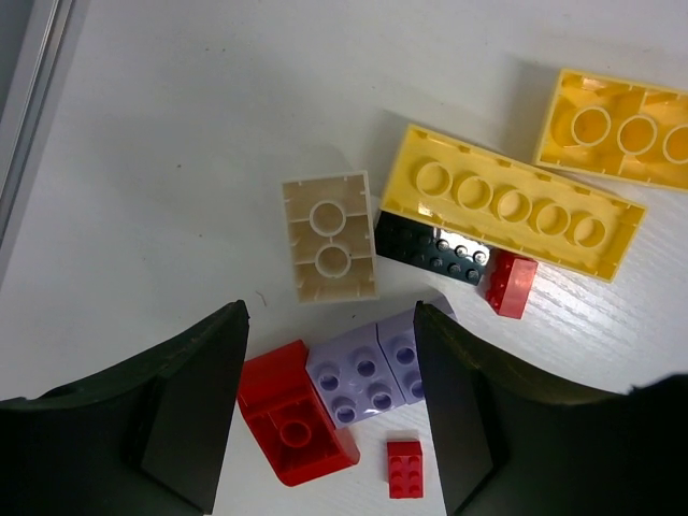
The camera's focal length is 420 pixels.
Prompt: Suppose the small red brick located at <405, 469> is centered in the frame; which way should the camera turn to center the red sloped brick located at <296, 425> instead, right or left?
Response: left

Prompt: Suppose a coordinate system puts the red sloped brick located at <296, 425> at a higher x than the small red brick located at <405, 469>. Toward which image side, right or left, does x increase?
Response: left

